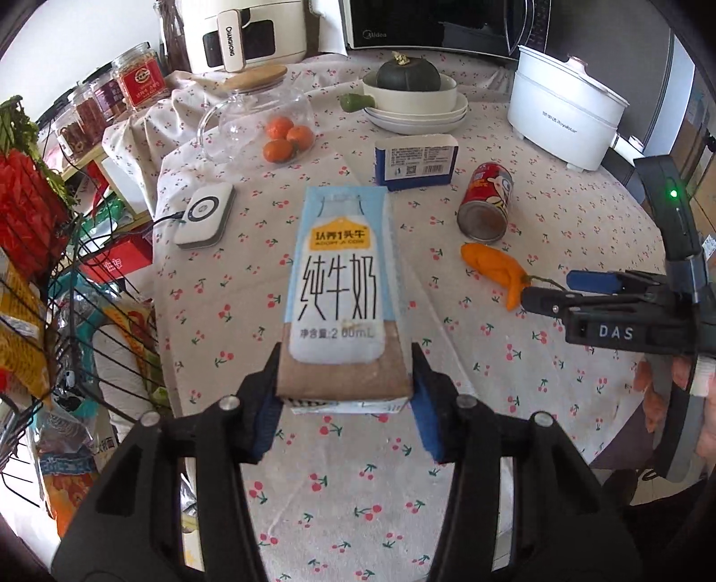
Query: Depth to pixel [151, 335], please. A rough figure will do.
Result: 286 millimetres
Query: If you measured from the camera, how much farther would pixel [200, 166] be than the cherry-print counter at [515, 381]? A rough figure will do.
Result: 178 millimetres
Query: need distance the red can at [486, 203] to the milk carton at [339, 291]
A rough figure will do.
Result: 184 millimetres
